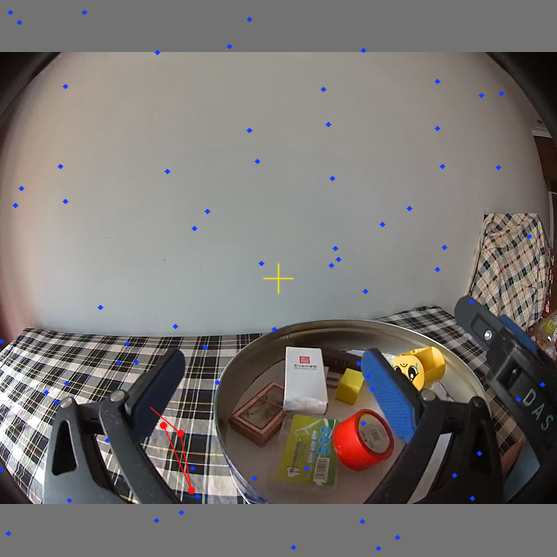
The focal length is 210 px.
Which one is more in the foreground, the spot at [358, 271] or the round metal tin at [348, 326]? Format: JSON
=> {"answer": "round metal tin at [348, 326]"}
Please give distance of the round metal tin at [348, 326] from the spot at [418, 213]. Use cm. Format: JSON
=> {"answer_cm": 31.9}
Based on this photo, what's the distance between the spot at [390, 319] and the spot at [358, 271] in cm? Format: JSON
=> {"answer_cm": 13.2}
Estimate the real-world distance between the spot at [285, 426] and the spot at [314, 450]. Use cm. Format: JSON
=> {"answer_cm": 3.5}
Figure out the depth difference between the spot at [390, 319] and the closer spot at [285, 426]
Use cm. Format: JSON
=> {"answer_cm": 24.4}
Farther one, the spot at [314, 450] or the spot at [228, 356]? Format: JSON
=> {"answer": "spot at [228, 356]"}
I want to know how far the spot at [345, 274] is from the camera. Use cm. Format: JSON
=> {"answer_cm": 37.9}
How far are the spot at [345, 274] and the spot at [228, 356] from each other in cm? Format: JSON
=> {"answer_cm": 25.1}
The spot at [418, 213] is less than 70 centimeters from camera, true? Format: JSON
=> {"answer": true}
